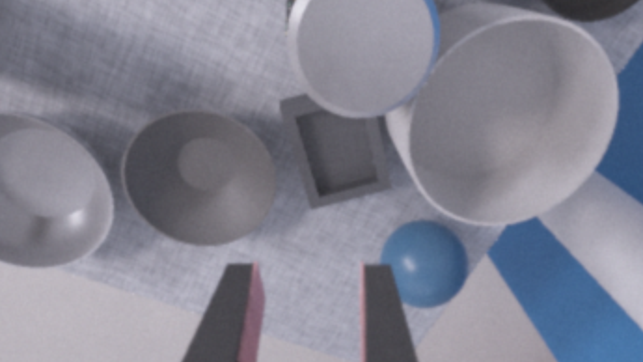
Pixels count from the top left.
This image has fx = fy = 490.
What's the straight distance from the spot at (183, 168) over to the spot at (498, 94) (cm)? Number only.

22.9

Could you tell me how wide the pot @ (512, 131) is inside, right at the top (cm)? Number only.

12.2

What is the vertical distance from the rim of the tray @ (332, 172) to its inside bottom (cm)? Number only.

1.1

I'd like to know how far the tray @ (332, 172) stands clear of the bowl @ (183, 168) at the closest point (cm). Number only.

1.8

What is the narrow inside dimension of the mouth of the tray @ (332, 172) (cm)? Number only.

4.4

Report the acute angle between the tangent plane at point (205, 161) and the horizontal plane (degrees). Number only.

0

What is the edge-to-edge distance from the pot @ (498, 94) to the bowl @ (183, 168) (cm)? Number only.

8.1

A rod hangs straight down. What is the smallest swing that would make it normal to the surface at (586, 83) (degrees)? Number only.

90

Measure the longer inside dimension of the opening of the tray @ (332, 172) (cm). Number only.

6.1

